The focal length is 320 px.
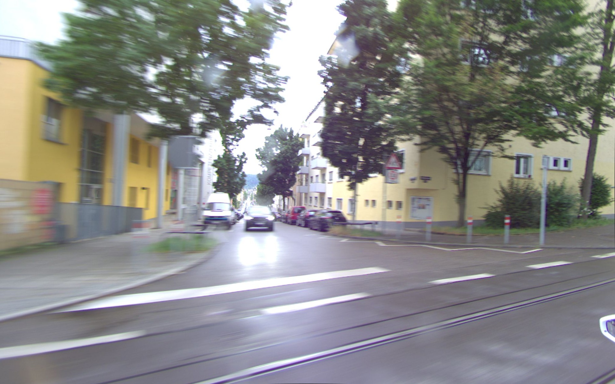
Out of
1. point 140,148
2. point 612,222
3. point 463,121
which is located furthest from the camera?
point 140,148

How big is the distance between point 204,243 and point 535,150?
19.0 m

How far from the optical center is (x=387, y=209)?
66.9ft

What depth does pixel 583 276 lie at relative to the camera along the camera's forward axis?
235 inches

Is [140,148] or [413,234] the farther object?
[140,148]

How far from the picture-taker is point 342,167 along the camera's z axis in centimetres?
1709

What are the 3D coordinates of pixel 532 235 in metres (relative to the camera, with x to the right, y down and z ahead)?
(8.44, 1.50, 11.94)

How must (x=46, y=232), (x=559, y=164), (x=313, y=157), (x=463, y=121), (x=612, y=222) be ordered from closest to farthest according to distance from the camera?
(x=46, y=232)
(x=463, y=121)
(x=612, y=222)
(x=559, y=164)
(x=313, y=157)

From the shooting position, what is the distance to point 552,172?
737 inches

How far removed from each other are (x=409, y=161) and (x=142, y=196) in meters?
19.8

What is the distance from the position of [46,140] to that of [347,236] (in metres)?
12.7

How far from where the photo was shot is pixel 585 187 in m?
16.7

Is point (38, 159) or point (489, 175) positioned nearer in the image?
point (38, 159)

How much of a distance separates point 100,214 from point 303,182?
40.9 metres

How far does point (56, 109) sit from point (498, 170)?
77.7 feet

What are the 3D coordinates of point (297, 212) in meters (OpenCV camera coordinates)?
(-1.24, 1.76, 31.13)

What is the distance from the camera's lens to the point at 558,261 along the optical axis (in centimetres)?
726

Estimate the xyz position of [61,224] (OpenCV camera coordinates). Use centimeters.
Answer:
(-768, 89, 973)

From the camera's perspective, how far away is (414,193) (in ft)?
58.8

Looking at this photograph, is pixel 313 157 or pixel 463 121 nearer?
pixel 463 121

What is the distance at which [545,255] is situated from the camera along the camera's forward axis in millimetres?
8098

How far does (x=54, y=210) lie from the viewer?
9375mm

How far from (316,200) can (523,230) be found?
98.7 ft
